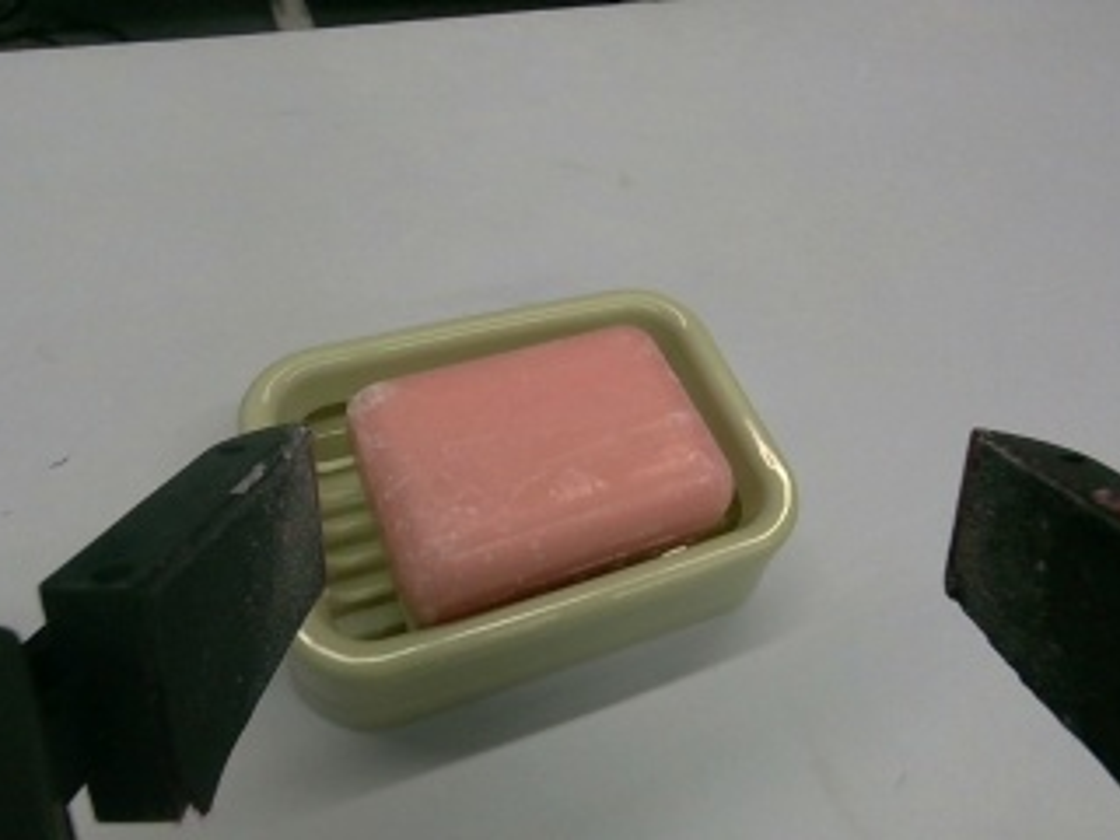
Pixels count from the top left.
Would the pink soap bar make it through a 5.5 cm-wide passage? Reply YES or NO. NO
What is the true 3D distance from the pink soap bar seen at column 547, row 467 to the soap dish seen at column 383, row 673? Measure in centimetres. 5.2
